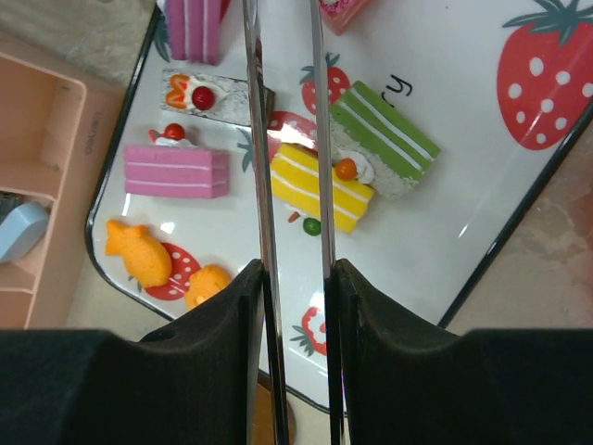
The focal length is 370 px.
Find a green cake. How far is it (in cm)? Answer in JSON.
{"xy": [367, 127], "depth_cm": 20.2}
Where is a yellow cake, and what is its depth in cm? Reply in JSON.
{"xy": [295, 167], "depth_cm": 22.4}
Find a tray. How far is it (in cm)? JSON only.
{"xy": [435, 57], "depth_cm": 21.9}
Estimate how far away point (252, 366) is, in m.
0.099
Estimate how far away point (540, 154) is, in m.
0.214
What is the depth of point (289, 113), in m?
0.244
